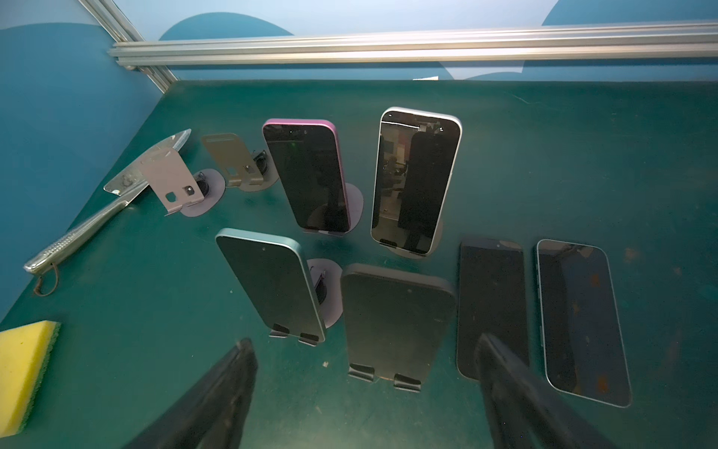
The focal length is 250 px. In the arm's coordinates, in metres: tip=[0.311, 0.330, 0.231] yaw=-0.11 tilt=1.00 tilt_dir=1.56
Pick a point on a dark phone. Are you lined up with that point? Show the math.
Dark phone: at (397, 318)
Where the gripper would land, going straight down: (383, 357)
Offset right in the image ~ 0.014 m
Offset up in the image ~ 0.021 m
Image right, in the arm's axes = (cos(yaw), sin(yaw)) = (cos(-0.11), sin(-0.11)) = (0.994, -0.110)
Image up, in the arm's axes = (-sin(yaw), cos(yaw)) = (0.110, 0.994)
Move = offset right * image right + offset up * image up = 0.014 * (0.994, -0.110) + 0.021 * (0.110, 0.994) = (0.016, 0.019) m
New position = tip + move = (0.311, 0.330) + (0.016, 0.019) = (0.327, 0.349) m
Distance to move = sqrt(0.016**2 + 0.019**2) = 0.025 m
Lined up (within 0.02 m)? 0.025 >= 0.02, so no
